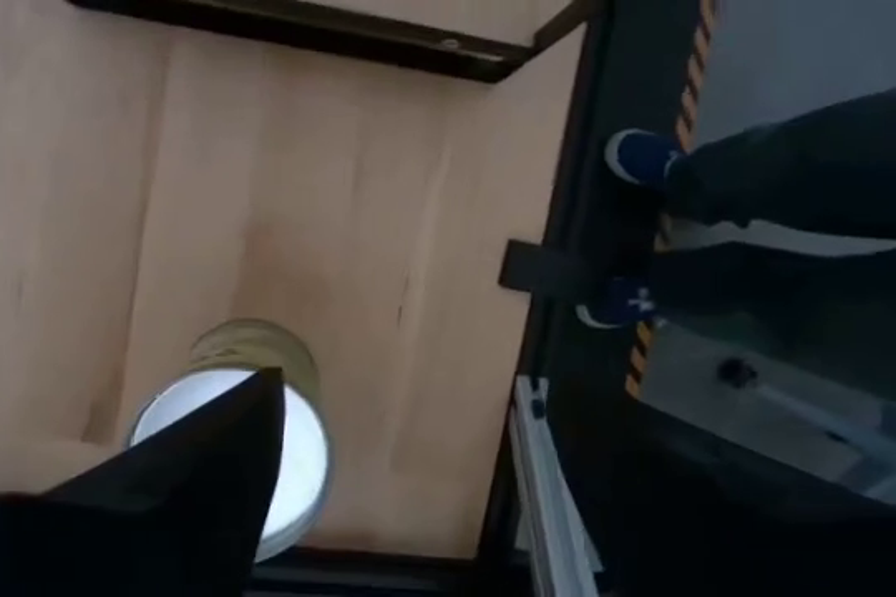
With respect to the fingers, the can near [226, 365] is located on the left.
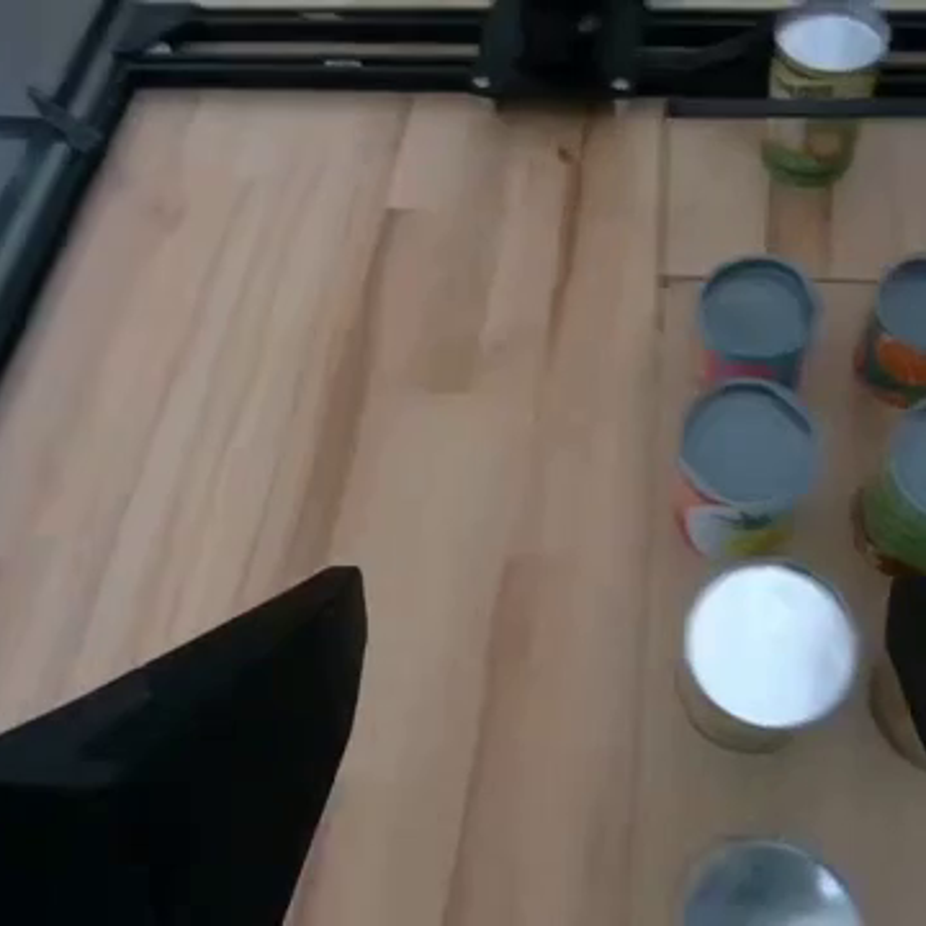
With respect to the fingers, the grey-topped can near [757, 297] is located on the right.
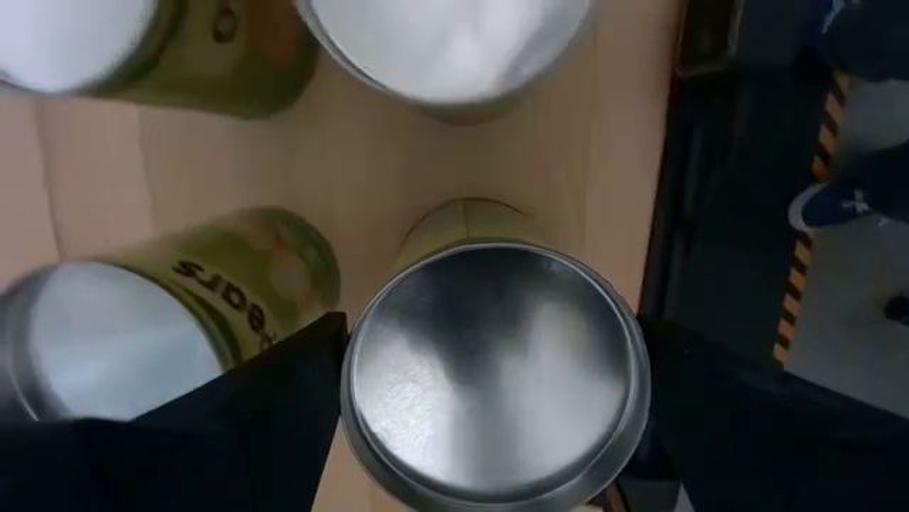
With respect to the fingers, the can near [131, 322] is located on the left.
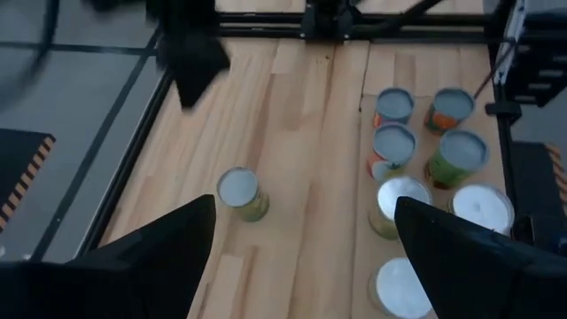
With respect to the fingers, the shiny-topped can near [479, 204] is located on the right.
